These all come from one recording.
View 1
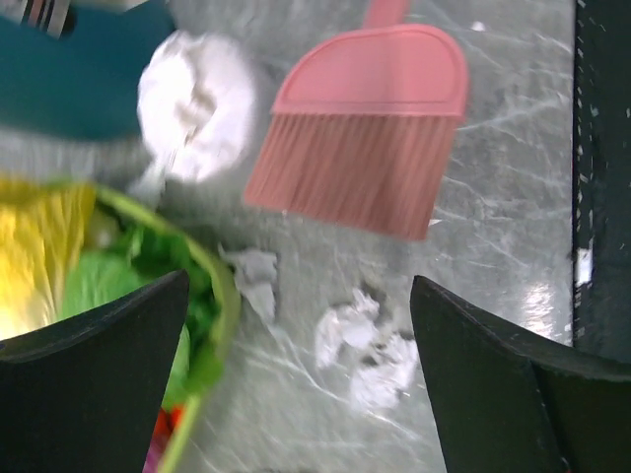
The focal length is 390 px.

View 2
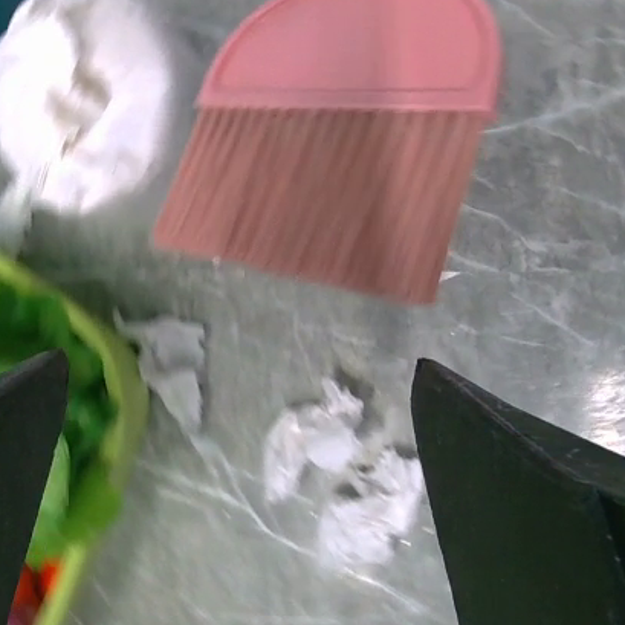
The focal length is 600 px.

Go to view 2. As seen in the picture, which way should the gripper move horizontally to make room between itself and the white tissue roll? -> right
